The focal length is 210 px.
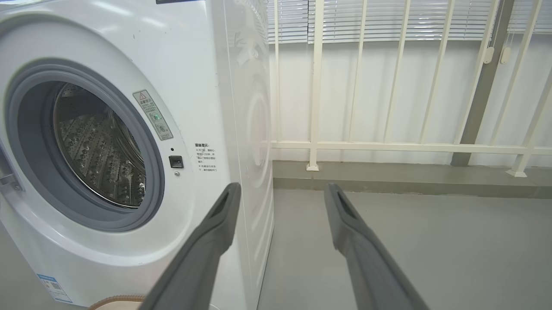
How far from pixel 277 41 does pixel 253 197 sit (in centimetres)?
83.1

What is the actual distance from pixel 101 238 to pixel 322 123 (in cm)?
102.9

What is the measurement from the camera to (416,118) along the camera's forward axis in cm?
111.3

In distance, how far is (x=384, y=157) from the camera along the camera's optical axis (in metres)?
1.236

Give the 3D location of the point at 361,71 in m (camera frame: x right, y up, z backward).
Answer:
(0.447, 0.415, -1.057)

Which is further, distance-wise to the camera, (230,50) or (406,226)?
(406,226)

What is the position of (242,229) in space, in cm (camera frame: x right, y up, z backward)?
(-5.7, -14.0, -39.0)

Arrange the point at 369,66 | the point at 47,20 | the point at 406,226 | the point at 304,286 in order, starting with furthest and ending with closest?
the point at 369,66 → the point at 406,226 → the point at 304,286 → the point at 47,20

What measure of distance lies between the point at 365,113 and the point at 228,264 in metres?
1.025

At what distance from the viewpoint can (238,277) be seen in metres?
0.405

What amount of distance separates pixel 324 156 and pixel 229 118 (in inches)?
40.35

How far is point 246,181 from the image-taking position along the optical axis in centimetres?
41.9

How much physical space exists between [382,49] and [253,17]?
0.843m

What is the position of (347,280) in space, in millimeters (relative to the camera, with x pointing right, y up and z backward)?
(219, -377, -615)

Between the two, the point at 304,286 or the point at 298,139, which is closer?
the point at 304,286

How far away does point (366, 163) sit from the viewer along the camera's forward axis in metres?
1.260

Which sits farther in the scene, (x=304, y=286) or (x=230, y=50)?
(x=304, y=286)

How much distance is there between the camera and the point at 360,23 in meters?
0.958

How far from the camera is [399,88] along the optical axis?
42.14 inches

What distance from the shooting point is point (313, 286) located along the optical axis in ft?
2.040

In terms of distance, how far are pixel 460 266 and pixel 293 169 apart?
0.778 metres

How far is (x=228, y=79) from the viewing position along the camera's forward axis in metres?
0.311

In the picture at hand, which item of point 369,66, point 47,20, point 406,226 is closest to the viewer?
point 47,20
